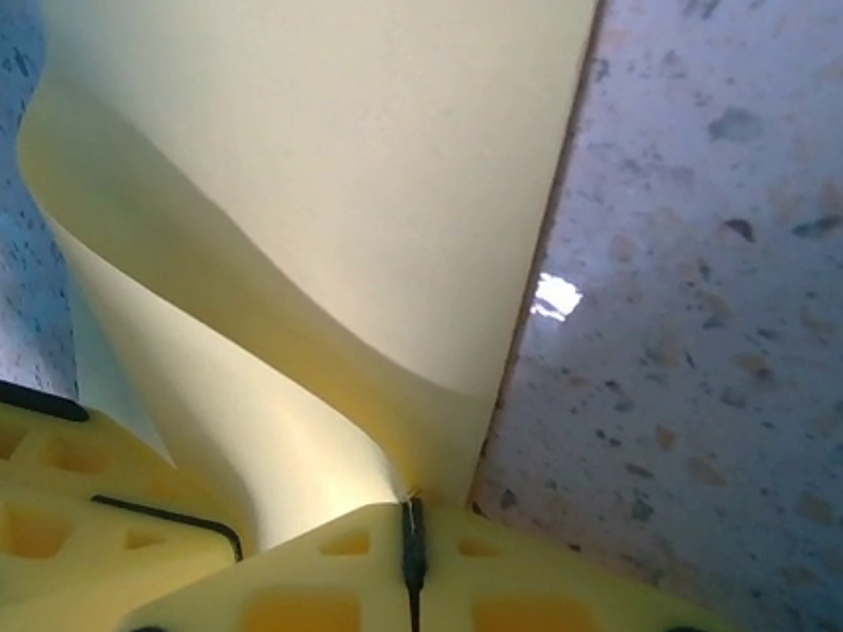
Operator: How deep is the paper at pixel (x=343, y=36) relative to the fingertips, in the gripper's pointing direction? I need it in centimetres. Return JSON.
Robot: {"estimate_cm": 1.6}
